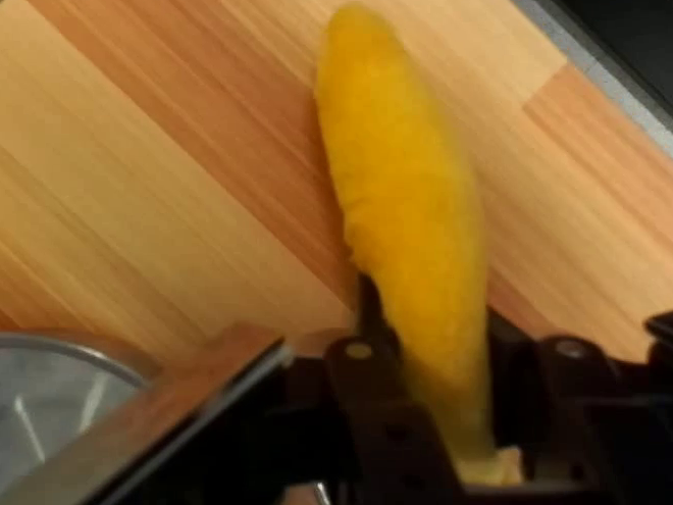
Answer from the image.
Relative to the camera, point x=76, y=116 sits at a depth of 17.7 cm.
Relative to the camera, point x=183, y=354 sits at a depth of 18.5 cm.
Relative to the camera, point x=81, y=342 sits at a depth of 17.3 cm.
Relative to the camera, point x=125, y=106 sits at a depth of 17.7 cm.
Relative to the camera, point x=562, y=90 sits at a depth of 17.6 cm.
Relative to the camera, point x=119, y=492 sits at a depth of 9.0 cm.
